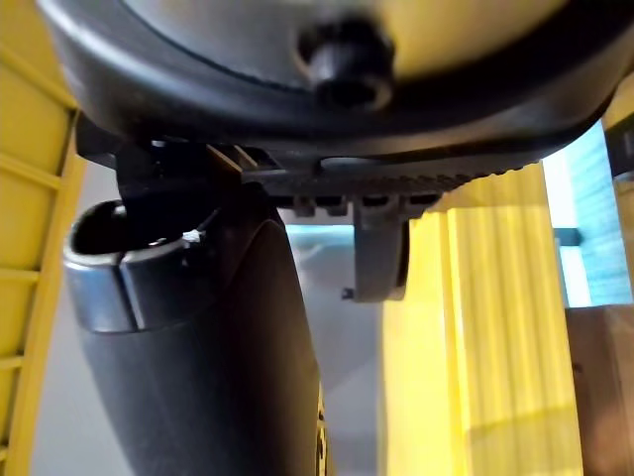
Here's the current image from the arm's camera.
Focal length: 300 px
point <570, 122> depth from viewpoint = 6.1 centimeters.
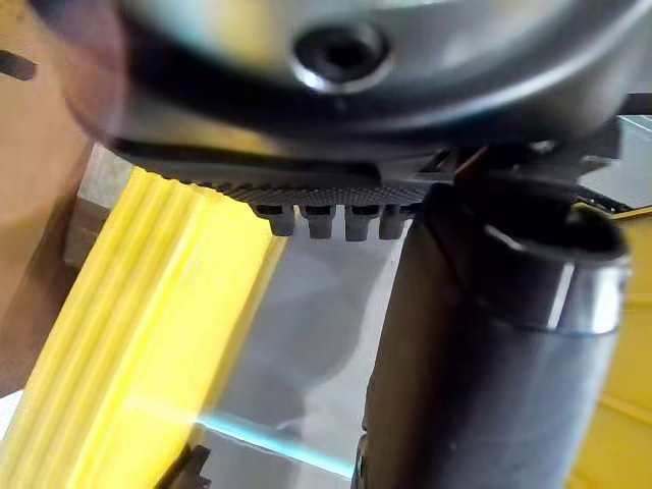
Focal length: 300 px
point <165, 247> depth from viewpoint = 16.7 centimeters.
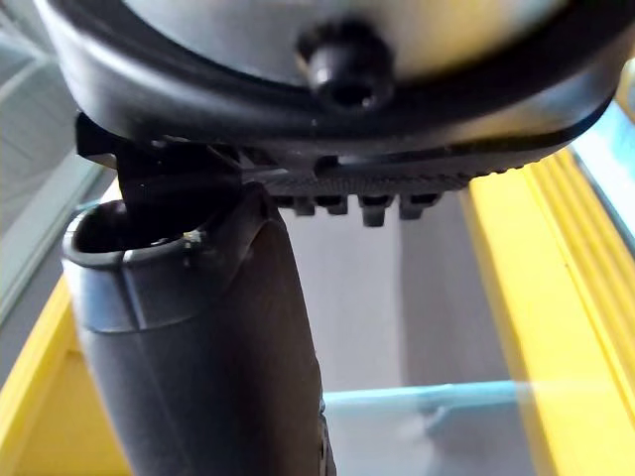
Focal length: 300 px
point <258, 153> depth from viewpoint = 6.4 centimeters.
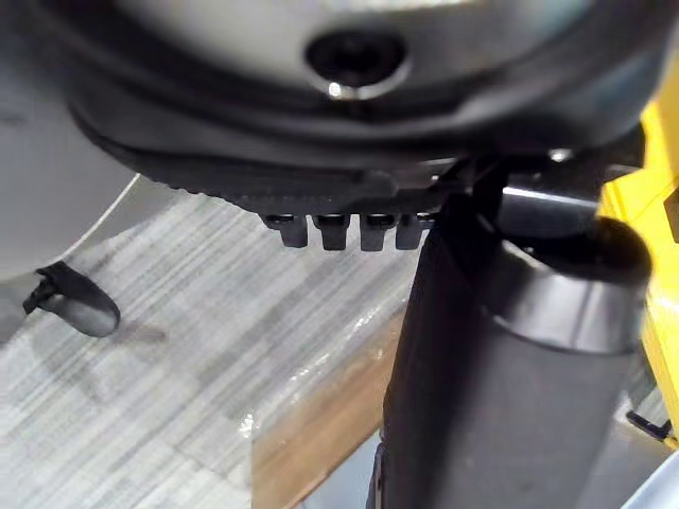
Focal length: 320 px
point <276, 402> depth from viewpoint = 73.0 centimeters.
